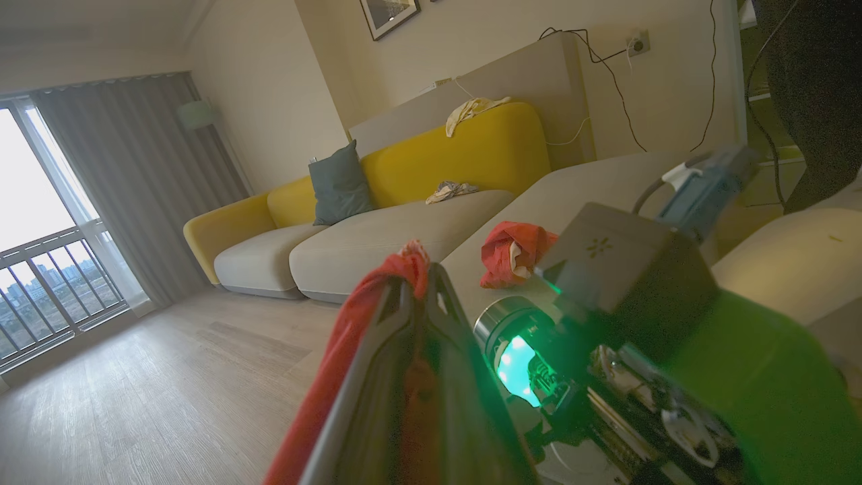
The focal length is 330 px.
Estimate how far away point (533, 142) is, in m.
1.447
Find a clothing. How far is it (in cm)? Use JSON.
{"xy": [477, 105], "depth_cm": 151.3}
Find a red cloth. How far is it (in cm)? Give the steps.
Position in the image: (519, 233)
Edge pixels: (487, 237), (532, 270)
Size in the image = √((532 − 487)² + (270 − 237)²) = 56 px
Real size ≈ 9.5 cm
Depth = focal length × real size ÷ size in the image = 330 × 9.5 ÷ 56 = 56.0 cm
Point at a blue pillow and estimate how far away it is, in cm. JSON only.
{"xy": [342, 194], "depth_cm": 191.2}
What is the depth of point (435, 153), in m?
1.596
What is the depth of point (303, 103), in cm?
249.3
